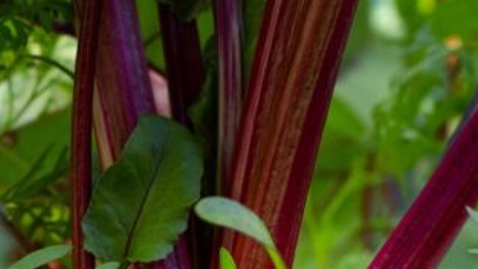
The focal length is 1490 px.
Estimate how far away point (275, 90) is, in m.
0.422
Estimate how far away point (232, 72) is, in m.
0.445
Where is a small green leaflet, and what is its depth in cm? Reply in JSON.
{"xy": [145, 194], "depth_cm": 41.9}
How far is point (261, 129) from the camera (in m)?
0.425
